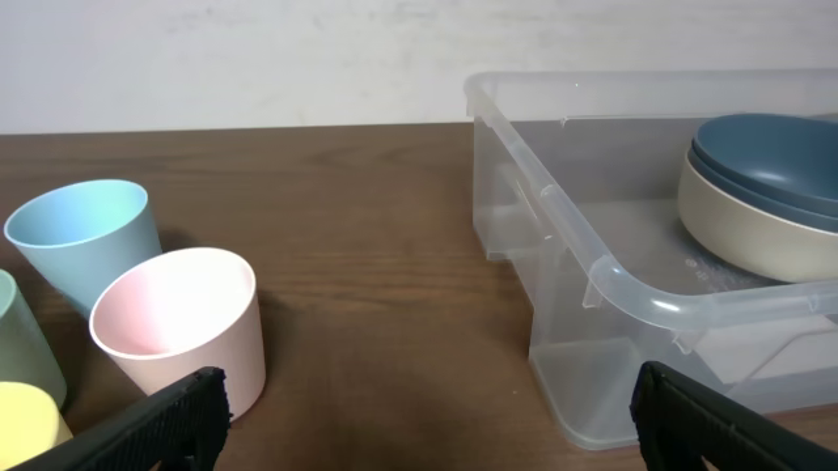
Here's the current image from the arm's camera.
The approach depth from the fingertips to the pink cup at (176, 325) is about 13 cm.
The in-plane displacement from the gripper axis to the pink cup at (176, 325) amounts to 15 cm left and 9 cm down.
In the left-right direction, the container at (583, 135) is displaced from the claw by 14 cm right.
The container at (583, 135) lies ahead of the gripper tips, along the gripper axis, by 31 cm.
